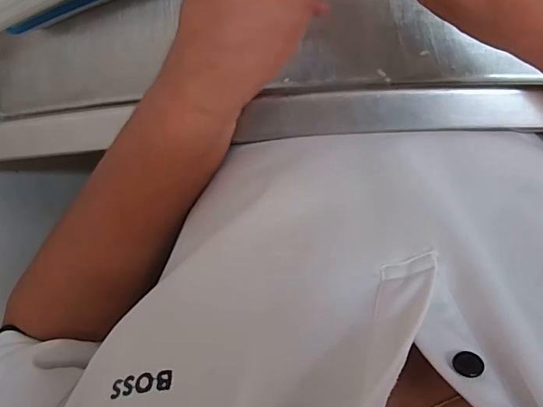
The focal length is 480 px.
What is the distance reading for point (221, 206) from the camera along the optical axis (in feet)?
0.871

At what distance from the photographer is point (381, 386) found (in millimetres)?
133

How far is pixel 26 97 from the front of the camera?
1.590 feet

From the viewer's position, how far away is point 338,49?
0.413 meters

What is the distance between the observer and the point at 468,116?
0.261 meters

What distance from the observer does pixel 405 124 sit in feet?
0.870

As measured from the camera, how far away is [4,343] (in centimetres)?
27.5

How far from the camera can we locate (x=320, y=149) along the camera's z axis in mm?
258

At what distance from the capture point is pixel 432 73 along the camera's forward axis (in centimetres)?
40.1
